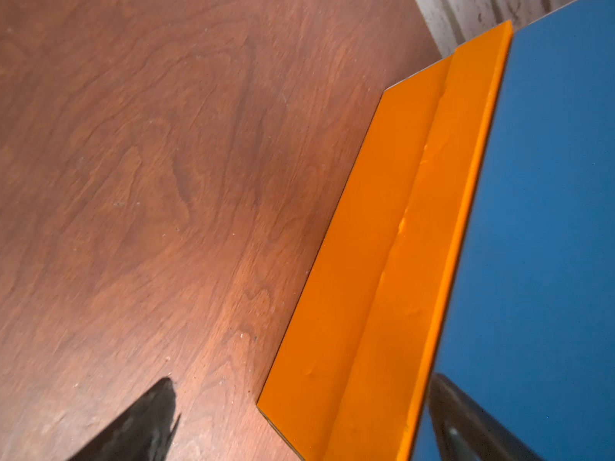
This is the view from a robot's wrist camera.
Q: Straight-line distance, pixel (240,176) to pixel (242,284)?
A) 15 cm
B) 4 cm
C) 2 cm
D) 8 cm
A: D
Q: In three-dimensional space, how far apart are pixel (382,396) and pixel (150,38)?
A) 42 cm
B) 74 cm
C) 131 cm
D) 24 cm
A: D
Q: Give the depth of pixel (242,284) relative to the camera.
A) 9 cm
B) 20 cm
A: B
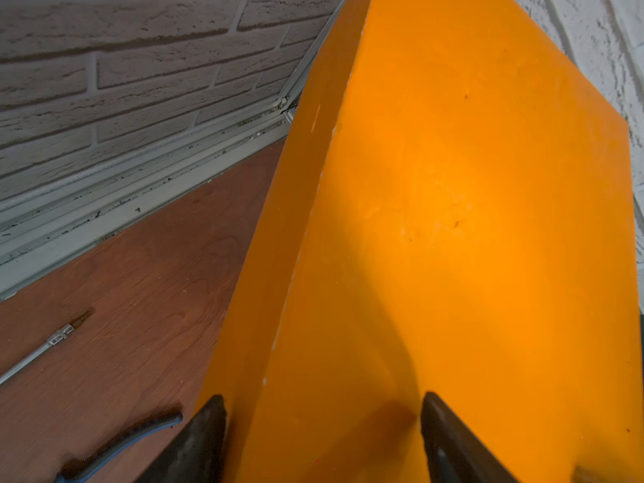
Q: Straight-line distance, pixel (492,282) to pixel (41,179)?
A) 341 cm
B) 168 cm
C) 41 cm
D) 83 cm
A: C
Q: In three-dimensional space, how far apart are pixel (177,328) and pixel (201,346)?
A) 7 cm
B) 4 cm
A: B
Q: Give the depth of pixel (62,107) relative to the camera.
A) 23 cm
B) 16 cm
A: A
